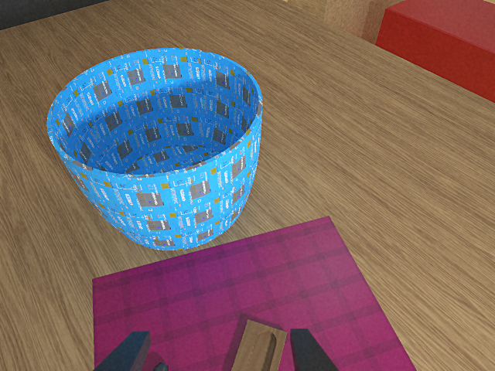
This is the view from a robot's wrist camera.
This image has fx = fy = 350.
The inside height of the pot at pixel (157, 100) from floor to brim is 17 centimetres.
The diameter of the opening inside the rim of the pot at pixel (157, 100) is 24 centimetres.
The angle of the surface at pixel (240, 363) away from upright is 90 degrees.
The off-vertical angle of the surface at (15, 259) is 90 degrees.
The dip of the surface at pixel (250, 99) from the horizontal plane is 89 degrees.
